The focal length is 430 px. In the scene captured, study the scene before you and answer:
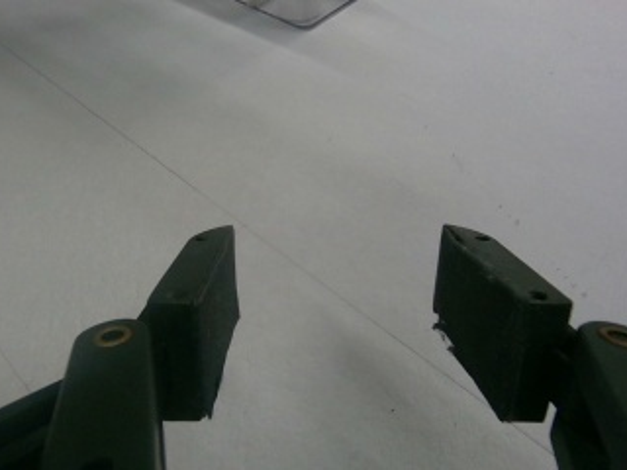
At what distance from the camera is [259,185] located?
183mm

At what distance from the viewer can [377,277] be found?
157 millimetres

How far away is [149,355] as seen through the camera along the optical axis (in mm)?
63

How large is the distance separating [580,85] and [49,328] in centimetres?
26.2

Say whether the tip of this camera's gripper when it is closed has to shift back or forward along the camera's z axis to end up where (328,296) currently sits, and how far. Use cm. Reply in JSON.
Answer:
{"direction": "forward", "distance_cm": 4.0}

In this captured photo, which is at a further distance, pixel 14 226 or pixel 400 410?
pixel 14 226

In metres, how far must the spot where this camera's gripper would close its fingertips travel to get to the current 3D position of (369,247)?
0.054

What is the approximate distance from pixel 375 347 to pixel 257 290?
0.046m

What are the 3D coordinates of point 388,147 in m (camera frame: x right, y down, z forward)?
(0.034, -0.040, 0.195)

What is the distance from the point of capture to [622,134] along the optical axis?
0.197 meters

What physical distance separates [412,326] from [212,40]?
20.3 cm

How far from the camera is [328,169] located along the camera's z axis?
18.8cm

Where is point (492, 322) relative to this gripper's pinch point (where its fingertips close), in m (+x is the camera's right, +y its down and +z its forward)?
(0.027, 0.009, -0.035)

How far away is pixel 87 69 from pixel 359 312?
0.208 metres

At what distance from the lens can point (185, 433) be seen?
5.01 inches

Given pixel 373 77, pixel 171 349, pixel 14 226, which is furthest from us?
pixel 373 77

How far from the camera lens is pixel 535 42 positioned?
0.790 ft

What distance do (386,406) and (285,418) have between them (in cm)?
3.1

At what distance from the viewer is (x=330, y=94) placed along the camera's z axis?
0.218m

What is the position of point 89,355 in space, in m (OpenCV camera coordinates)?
(-0.034, 0.018, 0.062)

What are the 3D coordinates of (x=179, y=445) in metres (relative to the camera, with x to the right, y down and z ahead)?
(-0.040, 0.063, 0.125)

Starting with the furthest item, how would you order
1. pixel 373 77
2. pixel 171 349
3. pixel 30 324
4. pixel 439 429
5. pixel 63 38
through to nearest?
1. pixel 63 38
2. pixel 373 77
3. pixel 30 324
4. pixel 439 429
5. pixel 171 349

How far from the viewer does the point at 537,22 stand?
252mm

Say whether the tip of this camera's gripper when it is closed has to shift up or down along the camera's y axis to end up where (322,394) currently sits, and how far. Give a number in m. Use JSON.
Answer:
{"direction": "down", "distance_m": 0.044}

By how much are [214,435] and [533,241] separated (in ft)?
0.436

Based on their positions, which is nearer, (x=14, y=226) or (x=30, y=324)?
(x=30, y=324)

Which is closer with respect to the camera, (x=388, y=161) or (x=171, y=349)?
(x=171, y=349)
